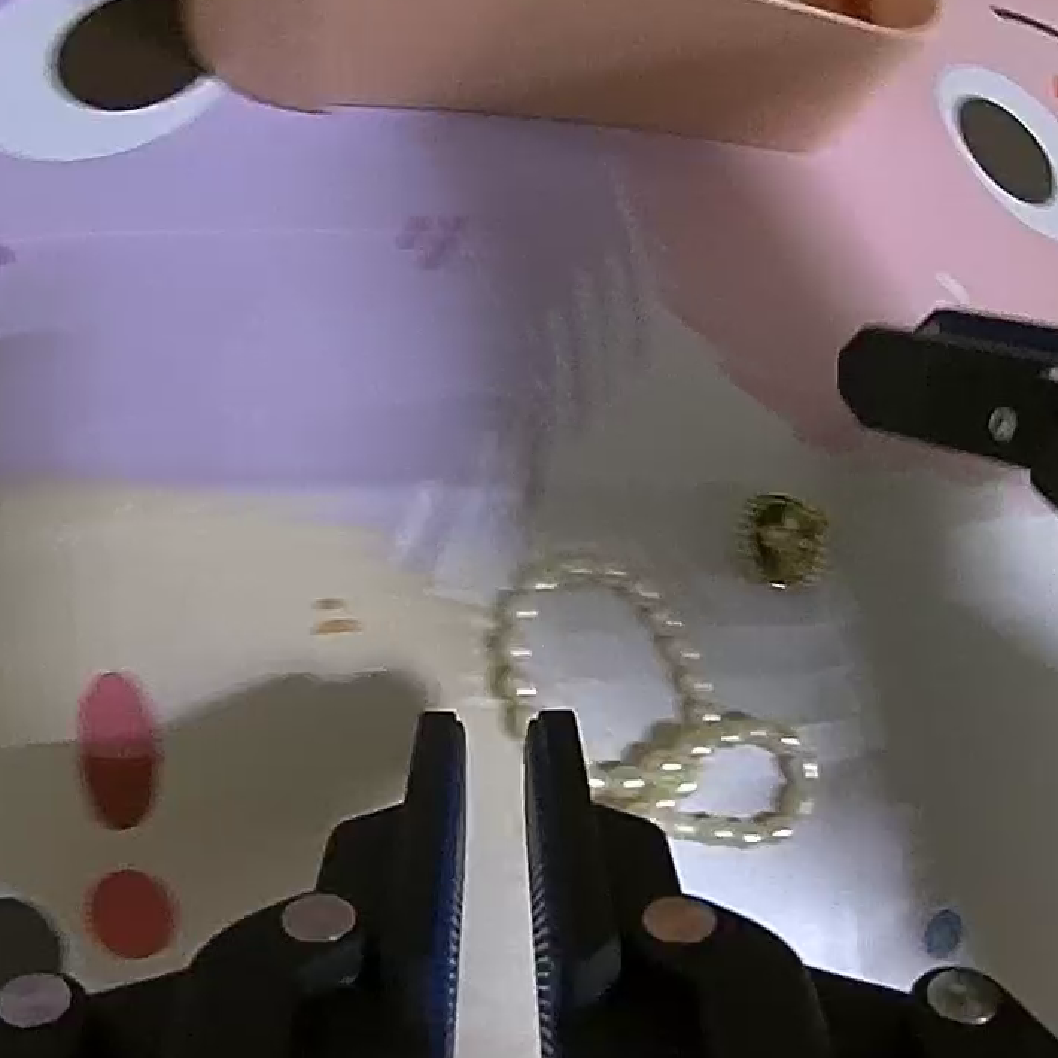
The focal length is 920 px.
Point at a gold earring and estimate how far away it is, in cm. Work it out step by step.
Location: (781, 531)
Edge pixels: (775, 588), (788, 497)
Apparent size = sqrt((788 - 775)**2 + (588 - 497)**2) = 92 px
Real size ~ 1.8 cm
Distance from the camera = focal length * real size / apparent size = 920 * 1.8 / 92 = 18.0 cm
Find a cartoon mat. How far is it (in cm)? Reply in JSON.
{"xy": [35, 394], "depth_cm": 15.3}
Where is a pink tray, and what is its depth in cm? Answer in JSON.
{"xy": [483, 23], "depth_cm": 16.3}
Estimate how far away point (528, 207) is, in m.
0.186
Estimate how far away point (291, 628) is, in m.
0.150
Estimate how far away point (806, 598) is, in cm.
17.1
